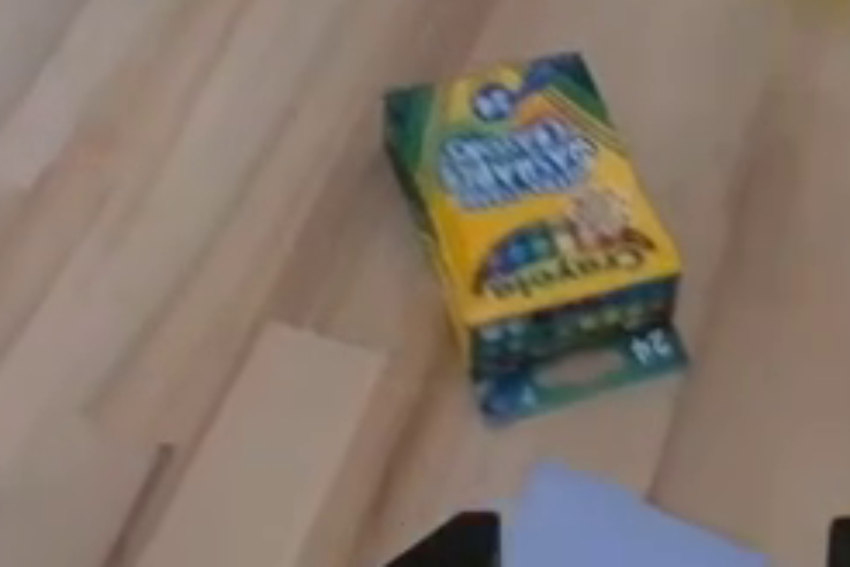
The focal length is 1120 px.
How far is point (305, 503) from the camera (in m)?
0.341
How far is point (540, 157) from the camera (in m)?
0.378
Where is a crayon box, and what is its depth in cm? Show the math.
Location: (530, 219)
Edges: (485, 69), (600, 387)
Size in the image = √((600 - 485)² + (387 - 69)²) = 338 px
Physical size ≈ 11.9 cm
Depth = focal length × physical size / size in the image = 1120 × 11.9 / 338 = 39.4 cm
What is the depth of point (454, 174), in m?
0.372
